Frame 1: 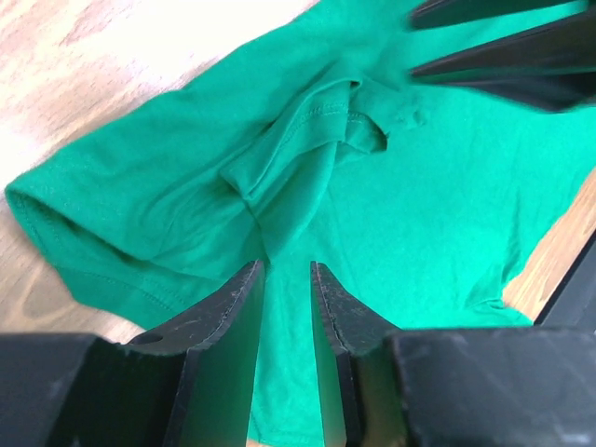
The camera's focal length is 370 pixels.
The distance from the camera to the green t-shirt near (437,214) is 11.9 inches.
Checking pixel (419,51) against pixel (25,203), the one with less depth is pixel (25,203).
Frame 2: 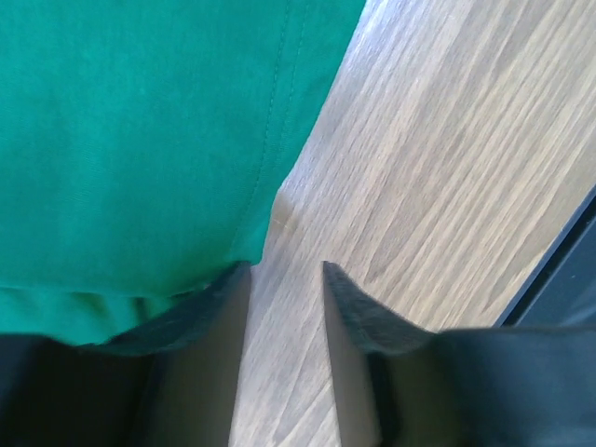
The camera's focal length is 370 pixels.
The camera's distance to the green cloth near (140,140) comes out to 4.4 inches.
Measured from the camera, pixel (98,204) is 4.5 inches away.
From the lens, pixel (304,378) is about 8.1 inches away.
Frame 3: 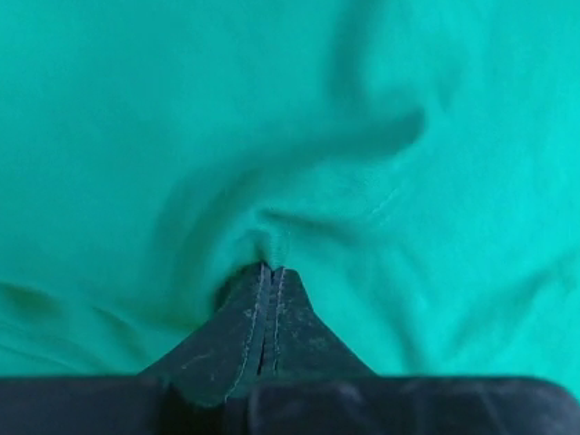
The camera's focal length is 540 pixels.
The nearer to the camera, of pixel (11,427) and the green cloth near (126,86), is pixel (11,427).
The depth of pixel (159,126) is 5.9 inches.
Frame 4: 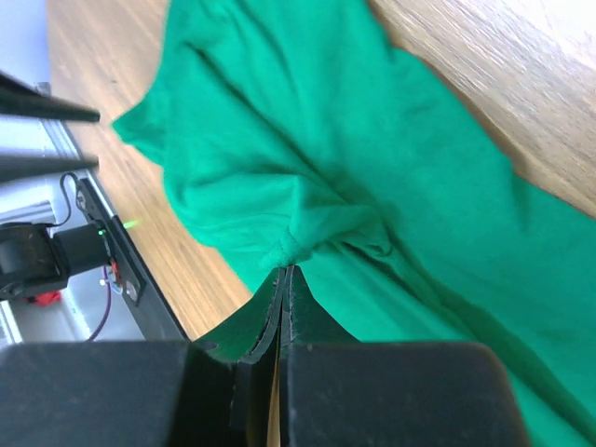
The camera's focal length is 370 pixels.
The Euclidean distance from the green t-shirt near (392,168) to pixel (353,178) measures 0.9 inches.
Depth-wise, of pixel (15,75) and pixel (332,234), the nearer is pixel (332,234).
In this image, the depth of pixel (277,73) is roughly 7.6 inches.
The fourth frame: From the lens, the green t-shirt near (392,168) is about 6.4 inches away.
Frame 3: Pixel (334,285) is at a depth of 7.3 inches.
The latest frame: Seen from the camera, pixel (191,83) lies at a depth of 9.4 inches.
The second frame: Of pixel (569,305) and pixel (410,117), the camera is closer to pixel (410,117).
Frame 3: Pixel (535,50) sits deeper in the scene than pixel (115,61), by 1.4 inches.
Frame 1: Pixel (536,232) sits 15.0 inches from the camera.
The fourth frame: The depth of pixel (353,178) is 7.0 inches.
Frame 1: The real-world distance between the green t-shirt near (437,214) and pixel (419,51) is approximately 5.0 inches.
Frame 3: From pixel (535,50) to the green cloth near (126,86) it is 5.1 inches.
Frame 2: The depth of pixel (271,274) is 6.7 inches.
